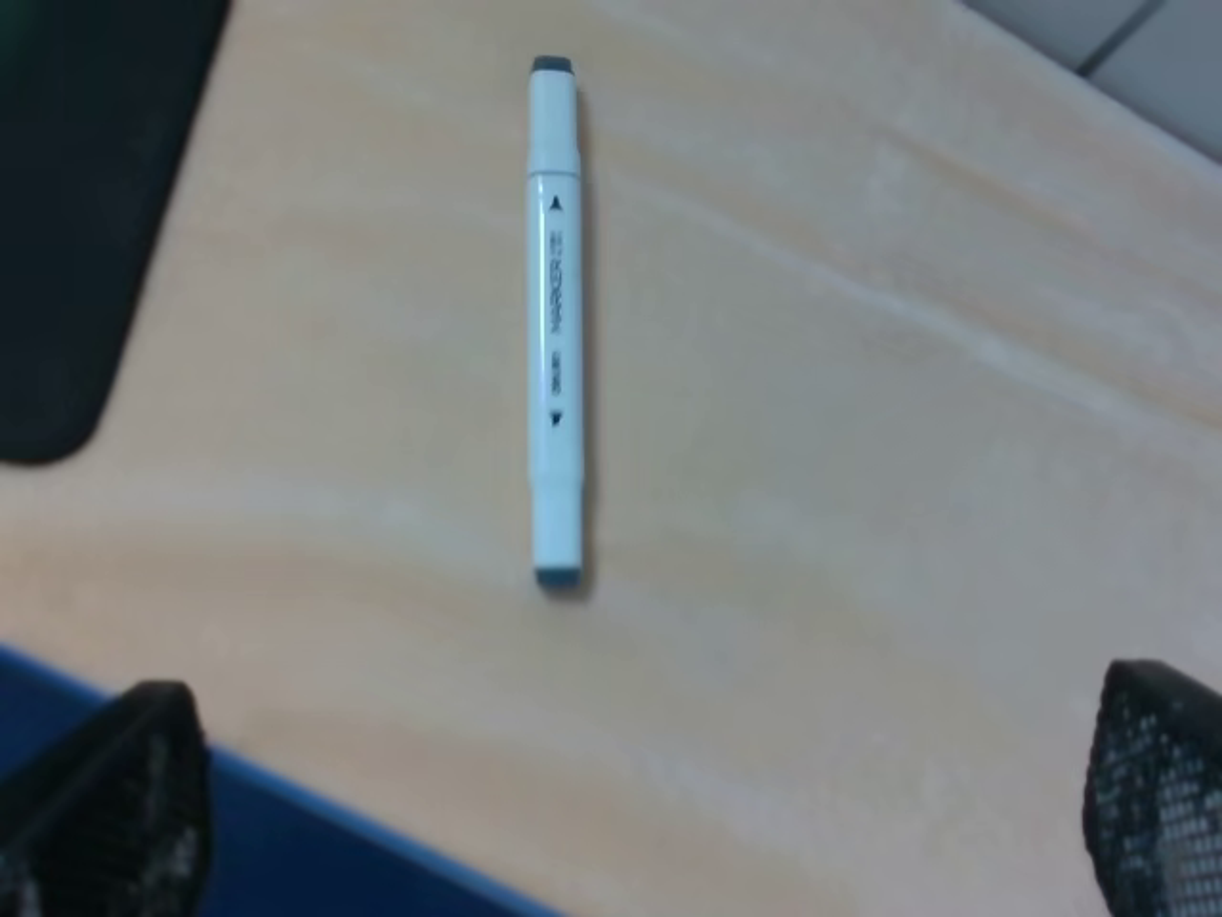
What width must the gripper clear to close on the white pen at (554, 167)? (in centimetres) 1.4 centimetres
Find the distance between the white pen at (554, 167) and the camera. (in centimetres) 33.3 centimetres
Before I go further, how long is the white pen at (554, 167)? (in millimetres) 152 millimetres
